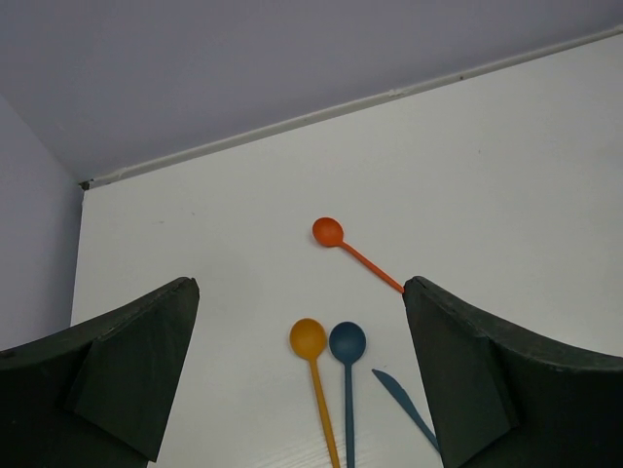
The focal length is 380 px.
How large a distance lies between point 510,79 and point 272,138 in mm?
463

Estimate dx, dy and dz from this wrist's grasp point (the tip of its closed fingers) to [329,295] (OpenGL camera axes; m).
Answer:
(0.025, -0.054, -0.328)

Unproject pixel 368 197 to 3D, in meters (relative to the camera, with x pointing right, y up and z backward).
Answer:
(0.081, 0.063, -0.570)

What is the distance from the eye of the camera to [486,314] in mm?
100

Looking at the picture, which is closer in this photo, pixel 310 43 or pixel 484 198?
pixel 484 198

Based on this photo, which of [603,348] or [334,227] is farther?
[334,227]

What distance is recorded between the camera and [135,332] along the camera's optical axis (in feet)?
0.326

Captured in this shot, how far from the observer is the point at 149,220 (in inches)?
23.46

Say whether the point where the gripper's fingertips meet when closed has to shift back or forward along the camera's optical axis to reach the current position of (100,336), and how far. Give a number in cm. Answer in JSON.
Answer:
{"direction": "back", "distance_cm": 6.3}

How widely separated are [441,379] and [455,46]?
2.516 feet

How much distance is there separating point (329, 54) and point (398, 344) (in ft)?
1.634

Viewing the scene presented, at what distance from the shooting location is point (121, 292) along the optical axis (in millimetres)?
518

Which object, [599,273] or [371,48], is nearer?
[599,273]

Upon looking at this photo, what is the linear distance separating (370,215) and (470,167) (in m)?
0.181

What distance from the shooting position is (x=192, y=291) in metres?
0.146

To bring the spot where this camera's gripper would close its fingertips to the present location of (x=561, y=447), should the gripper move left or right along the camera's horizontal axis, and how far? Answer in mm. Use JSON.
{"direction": "right", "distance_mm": 45}

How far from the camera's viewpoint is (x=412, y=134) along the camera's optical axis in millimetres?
648

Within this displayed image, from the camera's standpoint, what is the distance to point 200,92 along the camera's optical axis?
640mm

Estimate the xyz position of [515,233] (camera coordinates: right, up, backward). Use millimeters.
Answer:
(266, 8, -501)

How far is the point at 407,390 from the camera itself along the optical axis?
0.399 m

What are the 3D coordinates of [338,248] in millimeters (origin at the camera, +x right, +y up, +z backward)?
(33, -12, -521)

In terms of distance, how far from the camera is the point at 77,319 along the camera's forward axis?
499 millimetres

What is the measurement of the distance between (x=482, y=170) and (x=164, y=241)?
0.492 metres

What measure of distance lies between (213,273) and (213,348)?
0.108 m

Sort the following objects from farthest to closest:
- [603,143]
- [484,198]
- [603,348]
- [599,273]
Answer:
[603,143], [484,198], [599,273], [603,348]

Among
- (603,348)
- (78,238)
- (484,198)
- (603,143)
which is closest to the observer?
(603,348)

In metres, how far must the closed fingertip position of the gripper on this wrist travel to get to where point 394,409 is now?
0.300
